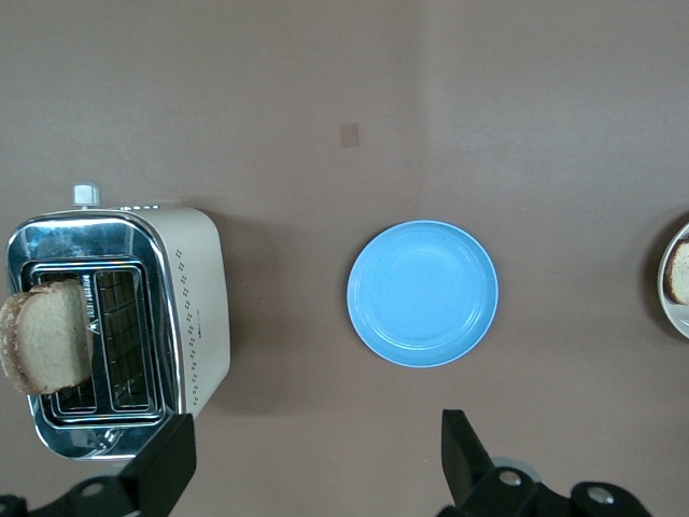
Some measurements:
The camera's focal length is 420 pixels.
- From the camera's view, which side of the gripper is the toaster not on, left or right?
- Right
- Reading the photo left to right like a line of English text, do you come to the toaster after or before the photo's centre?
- Before
